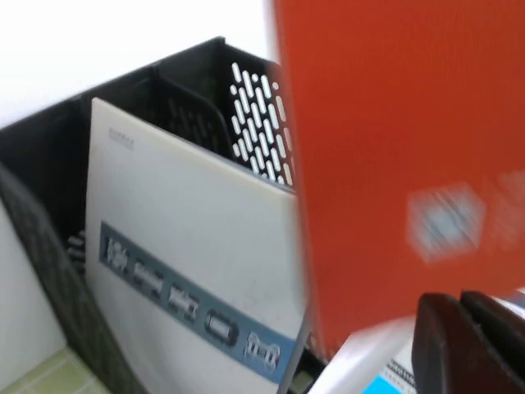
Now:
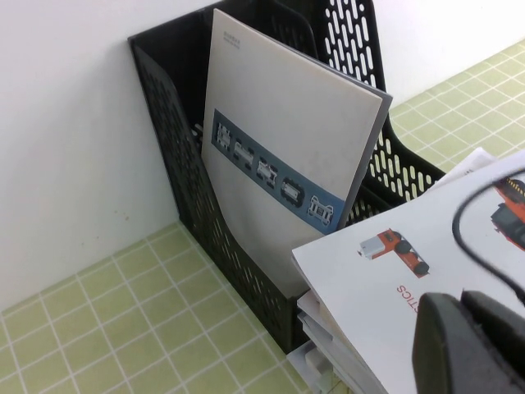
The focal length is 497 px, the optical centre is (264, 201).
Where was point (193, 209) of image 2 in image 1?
[85, 343]
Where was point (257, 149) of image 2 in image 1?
[168, 273]
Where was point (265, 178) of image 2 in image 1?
[181, 310]
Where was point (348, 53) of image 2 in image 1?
[261, 134]
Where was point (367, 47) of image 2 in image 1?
[285, 128]
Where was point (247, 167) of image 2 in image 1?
[154, 294]
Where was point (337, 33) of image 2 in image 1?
[246, 112]
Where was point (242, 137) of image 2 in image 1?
[145, 257]
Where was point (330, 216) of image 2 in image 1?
[275, 358]
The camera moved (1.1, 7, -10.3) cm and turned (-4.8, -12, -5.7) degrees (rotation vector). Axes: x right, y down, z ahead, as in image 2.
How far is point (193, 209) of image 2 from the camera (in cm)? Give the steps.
In image 1: (85, 343)
Lens distortion: small
Corrected for the turn = (85, 343) rotated by (4.8, 12, 5.7) degrees = (188, 281)
Shift in y = 281 - 209 = 72 px
Pixels from centre = 281 - 201 = 80 px
Depth = (focal length * move down - pixels from centre * move ahead) / shift = (497 * 7 - 80 * (-10.3)) / 72 = (3479 - (-824)) / 72 = 4303 / 72 = 59.8 cm
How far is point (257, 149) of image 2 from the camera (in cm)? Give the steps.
In image 1: (168, 273)
Lens distortion: small
Corrected for the turn = (168, 273) rotated by (4.8, 12, 5.7) degrees = (269, 225)
Shift in y = 225 - 149 = 76 px
Pixels from centre = 225 - 201 = 24 px
Depth = (focal length * move down - pixels from centre * move ahead) / shift = (497 * 7 - 24 * (-10.3)) / 76 = (3479 - (-247.2)) / 76 = 3726.2 / 76 = 49.0 cm
